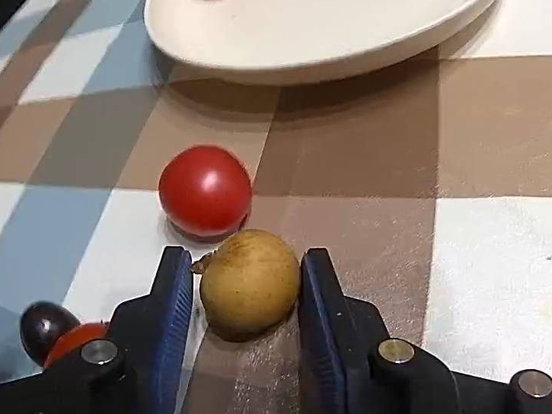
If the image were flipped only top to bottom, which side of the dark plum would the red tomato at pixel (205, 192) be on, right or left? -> right
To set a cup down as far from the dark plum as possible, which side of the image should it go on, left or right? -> right
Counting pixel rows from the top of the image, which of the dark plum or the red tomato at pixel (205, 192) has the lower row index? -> the red tomato
